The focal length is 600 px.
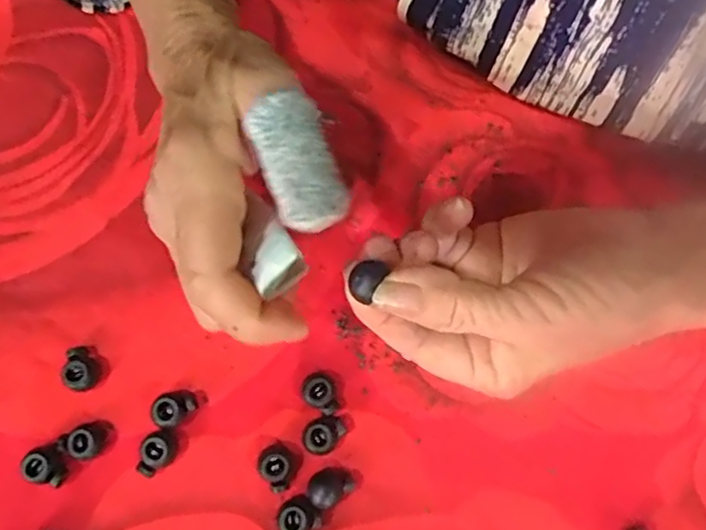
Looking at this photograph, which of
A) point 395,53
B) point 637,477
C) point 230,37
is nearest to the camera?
point 230,37

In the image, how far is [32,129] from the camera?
0.30m

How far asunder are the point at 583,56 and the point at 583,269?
97 millimetres

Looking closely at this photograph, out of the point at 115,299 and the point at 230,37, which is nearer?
the point at 230,37

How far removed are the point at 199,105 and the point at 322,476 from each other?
15.9cm

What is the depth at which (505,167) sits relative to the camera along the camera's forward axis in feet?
0.94

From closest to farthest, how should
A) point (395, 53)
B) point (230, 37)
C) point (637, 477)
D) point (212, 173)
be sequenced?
1. point (212, 173)
2. point (230, 37)
3. point (637, 477)
4. point (395, 53)

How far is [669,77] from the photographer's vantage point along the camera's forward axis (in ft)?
0.79

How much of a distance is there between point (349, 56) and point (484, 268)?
128mm

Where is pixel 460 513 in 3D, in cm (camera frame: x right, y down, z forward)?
(4.6, 10.7, 25.6)

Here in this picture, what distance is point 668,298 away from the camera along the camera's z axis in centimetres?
21.1

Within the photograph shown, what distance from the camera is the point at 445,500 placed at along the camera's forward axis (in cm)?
25.8

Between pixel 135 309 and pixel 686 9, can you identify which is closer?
pixel 686 9

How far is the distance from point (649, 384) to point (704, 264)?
0.237 feet

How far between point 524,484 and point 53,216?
25.1 centimetres

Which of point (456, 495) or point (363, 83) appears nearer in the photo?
point (456, 495)

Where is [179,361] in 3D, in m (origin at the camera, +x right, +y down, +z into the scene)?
(-0.079, 0.044, 0.274)

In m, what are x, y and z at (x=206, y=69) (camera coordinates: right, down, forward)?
(-0.052, -0.069, 0.217)

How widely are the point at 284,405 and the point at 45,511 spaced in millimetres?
112

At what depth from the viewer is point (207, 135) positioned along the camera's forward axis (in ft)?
0.65

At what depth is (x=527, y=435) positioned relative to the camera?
0.27 m

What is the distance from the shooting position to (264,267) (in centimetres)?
20.1

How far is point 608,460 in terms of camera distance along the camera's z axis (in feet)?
0.85
